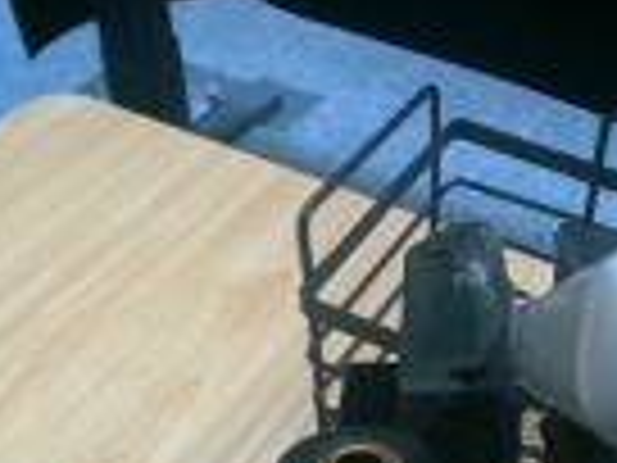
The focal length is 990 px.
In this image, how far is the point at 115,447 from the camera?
0.358m

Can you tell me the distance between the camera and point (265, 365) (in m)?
0.383

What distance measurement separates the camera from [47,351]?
1.297ft

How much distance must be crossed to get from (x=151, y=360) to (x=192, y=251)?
0.207ft

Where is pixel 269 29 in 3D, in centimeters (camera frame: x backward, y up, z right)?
(-180.2, 36.0, -6.3)

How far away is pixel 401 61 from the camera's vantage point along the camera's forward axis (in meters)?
1.705

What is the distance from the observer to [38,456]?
1.172ft

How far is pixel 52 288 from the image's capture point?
0.424 metres

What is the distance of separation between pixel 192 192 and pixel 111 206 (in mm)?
37

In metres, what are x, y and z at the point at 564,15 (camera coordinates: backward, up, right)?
(-1.225, 0.272, 0.325)

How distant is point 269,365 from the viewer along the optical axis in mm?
383

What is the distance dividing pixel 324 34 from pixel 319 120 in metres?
0.261

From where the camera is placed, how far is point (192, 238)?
0.443 metres

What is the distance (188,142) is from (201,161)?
0.017 metres

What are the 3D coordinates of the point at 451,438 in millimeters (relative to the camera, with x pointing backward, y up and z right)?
(-80, -17, 12)

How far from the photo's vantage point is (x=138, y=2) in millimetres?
1429
